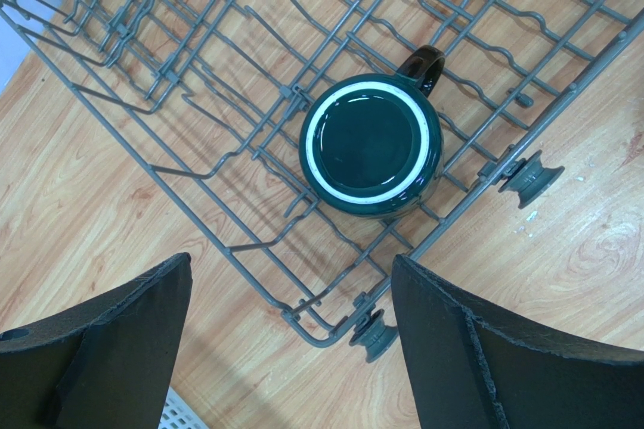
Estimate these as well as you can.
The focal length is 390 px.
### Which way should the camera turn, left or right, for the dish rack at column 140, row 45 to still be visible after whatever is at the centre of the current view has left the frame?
left

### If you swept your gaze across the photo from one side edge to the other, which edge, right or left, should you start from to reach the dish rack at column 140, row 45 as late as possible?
right

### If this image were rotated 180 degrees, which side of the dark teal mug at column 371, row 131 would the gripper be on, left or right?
right

